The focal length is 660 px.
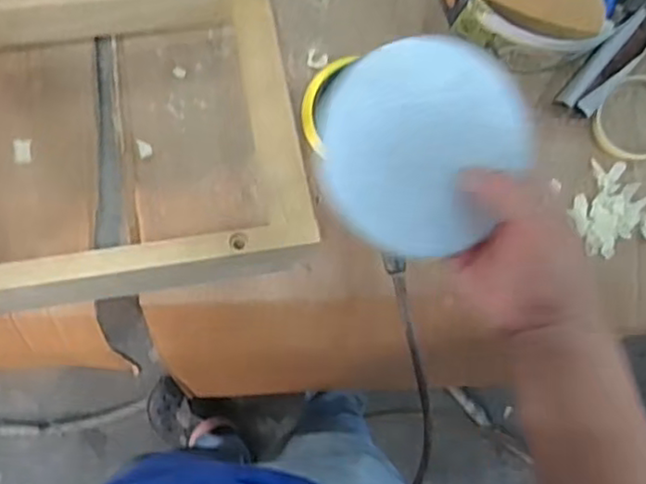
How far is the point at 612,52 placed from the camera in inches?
26.06

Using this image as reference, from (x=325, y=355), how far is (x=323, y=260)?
0.409 ft

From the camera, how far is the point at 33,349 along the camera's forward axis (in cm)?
68.3

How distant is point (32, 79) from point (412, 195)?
451 millimetres

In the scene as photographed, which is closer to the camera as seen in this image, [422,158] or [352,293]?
[422,158]

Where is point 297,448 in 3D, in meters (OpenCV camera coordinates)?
(-0.029, 0.230, 0.744)

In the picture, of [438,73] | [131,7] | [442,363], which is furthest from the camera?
[442,363]

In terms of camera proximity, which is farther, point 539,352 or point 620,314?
point 620,314

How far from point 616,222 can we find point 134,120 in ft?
1.609

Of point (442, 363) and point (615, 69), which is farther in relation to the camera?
point (442, 363)

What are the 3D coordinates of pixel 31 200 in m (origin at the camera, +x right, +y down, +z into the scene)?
(-0.284, -0.041, 0.636)

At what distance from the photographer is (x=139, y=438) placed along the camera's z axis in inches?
50.02

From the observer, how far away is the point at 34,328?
2.140 ft

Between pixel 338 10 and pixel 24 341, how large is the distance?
1.536ft

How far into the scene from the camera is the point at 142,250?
48.1 cm

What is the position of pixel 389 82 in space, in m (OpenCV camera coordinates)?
(0.036, -0.087, 0.362)

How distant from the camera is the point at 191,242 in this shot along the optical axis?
48.8 centimetres

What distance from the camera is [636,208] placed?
0.677 m

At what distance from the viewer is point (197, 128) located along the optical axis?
0.656 meters

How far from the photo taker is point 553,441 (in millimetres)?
379

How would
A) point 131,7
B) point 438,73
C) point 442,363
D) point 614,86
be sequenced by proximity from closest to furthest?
point 438,73 < point 131,7 < point 614,86 < point 442,363

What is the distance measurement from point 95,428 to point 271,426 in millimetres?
341

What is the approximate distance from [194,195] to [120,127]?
0.101 m
